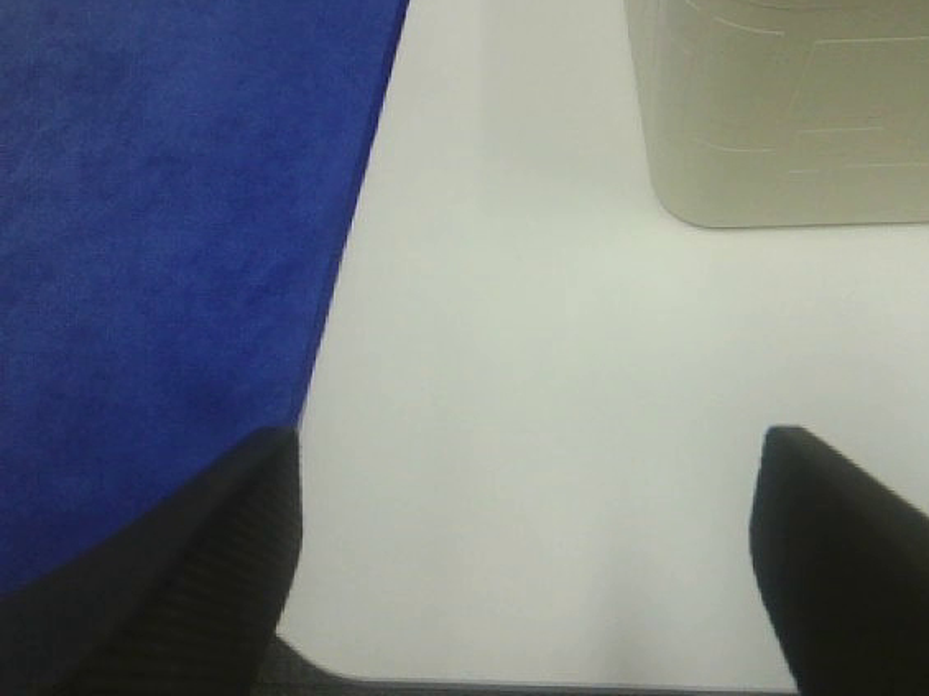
How should I move, left or right, to get my gripper in line with the royal-blue plush towel near (194, 53)?
Left.
The royal-blue plush towel near (194, 53) is how far from the camera?
Around 48.7 cm.
Check the wrist cam and decide if the hand goes up or down to aim at the royal-blue plush towel near (194, 53).
Up.
